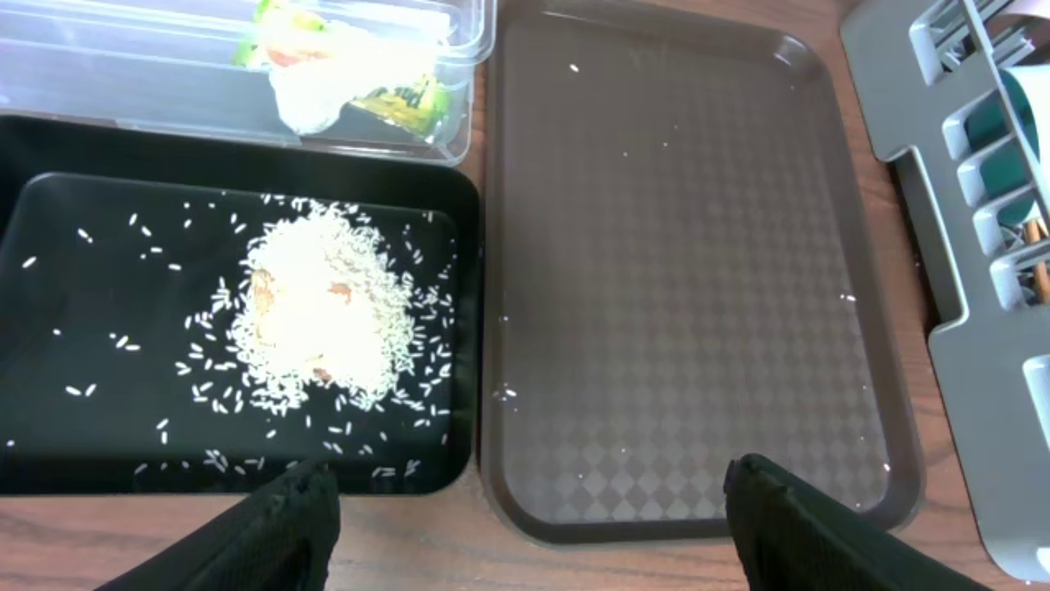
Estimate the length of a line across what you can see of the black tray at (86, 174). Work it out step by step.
Real size ≈ 19.2 cm
Edge pixels: (240, 145), (240, 490)
Size in pixels = 490 - 145 = 345 px
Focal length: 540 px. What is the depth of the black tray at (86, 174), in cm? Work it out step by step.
Distance = focal length · real size / size in pixels = 540 · 19.2 / 345 = 30.1 cm
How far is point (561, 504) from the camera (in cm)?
31.1
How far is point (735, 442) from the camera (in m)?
0.347
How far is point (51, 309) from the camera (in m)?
0.286
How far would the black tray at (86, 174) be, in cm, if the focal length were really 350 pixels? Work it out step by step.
Distance = focal length · real size / size in pixels = 350 · 19.2 / 345 = 19.5 cm
